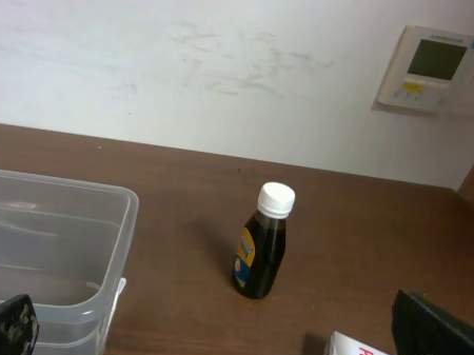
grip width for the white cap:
0.029m
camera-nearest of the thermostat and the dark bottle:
The dark bottle
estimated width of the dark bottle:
0.039m
